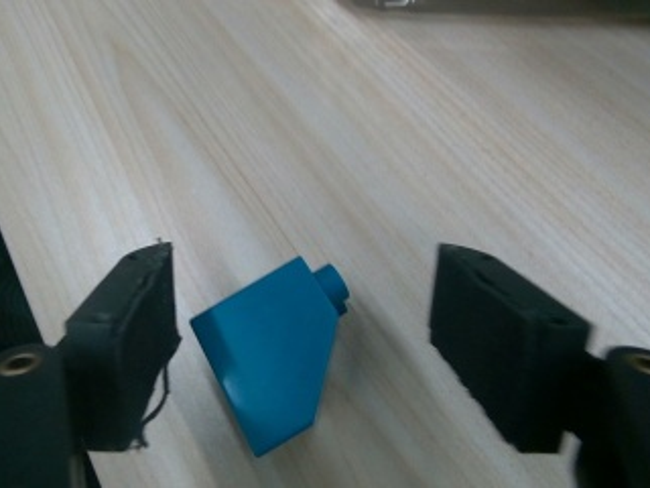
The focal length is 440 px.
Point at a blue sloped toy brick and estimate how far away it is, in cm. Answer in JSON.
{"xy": [273, 356], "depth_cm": 9.2}
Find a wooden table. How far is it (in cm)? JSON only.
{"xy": [445, 153], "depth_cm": 13.8}
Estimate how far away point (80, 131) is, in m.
0.163
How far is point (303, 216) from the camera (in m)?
0.138
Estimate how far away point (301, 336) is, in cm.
9.3
